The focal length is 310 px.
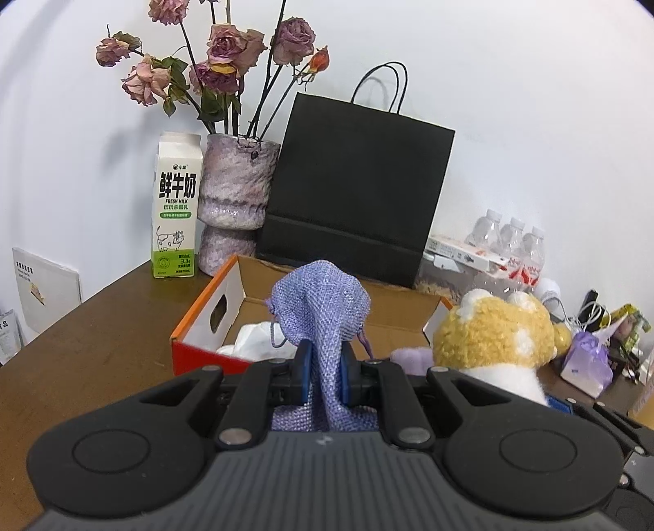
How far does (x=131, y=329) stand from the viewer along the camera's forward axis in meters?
0.320

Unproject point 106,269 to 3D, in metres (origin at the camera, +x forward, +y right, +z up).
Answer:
(0.653, -0.577, 0.008)

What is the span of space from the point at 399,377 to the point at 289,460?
49 mm

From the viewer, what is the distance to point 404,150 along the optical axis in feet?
1.394

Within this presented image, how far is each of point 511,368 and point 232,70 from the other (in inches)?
16.62

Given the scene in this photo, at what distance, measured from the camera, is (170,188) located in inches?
16.29

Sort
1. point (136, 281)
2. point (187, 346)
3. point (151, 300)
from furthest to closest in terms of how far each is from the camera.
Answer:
point (136, 281) → point (151, 300) → point (187, 346)

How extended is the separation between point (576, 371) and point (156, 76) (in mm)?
821

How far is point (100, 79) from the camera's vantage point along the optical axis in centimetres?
48.5

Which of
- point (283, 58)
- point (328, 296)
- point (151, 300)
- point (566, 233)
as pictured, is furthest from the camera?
point (566, 233)

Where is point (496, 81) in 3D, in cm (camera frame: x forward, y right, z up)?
(46.2, 35.1, 39.3)

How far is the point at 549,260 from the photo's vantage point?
581mm

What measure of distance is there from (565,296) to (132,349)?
89.7 cm

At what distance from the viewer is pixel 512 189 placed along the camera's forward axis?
1.764 ft

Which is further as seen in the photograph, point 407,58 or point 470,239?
point 470,239

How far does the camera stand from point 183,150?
413 millimetres

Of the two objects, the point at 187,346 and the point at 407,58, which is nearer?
the point at 187,346

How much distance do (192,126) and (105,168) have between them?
26.6 cm

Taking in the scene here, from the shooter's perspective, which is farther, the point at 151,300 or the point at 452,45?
the point at 452,45

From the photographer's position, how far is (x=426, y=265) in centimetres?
49.9

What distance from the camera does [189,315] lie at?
260 mm

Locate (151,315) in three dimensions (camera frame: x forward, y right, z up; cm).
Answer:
(35.9, -23.4, -5.8)

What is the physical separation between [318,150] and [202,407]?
432mm
